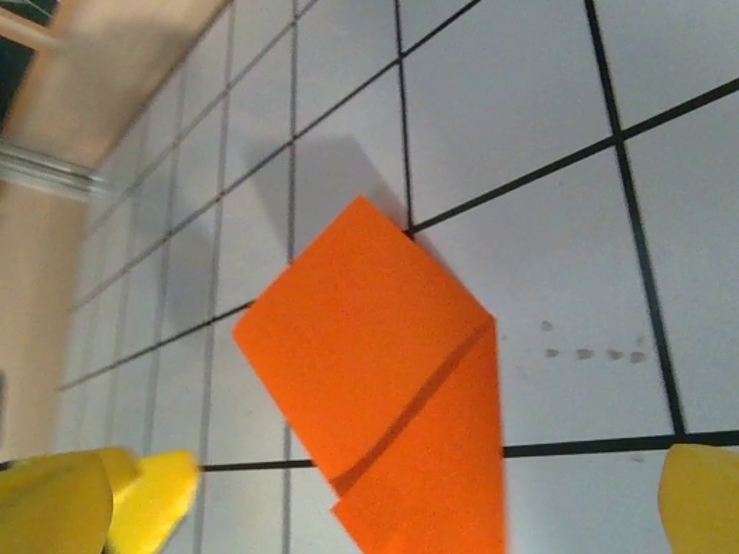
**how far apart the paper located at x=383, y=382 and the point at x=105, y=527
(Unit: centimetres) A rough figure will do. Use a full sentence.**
In the real scene, the paper located at x=383, y=382 and the point at x=105, y=527 are separated by 15 cm, point to point.

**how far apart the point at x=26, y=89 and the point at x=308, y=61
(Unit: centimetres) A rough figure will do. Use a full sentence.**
In the real scene, the point at x=26, y=89 and the point at x=308, y=61 are separated by 48 cm, point to point.

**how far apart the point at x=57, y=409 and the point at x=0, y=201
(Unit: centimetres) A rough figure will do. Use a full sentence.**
In the real scene, the point at x=57, y=409 and the point at x=0, y=201 are separated by 31 cm, point to point.

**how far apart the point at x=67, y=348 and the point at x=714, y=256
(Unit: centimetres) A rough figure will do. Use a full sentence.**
In the real scene, the point at x=67, y=348 and the point at x=714, y=256 are separated by 72 cm, point to point.

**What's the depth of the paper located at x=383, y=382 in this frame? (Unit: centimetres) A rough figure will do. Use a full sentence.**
The scene depth at the paper located at x=383, y=382 is 24 cm.

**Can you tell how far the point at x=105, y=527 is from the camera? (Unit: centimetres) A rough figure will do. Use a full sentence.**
Relative to the camera, the point at x=105, y=527 sits at a depth of 9 cm.

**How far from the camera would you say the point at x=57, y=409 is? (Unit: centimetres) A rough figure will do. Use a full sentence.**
The photo places the point at x=57, y=409 at a depth of 68 cm.

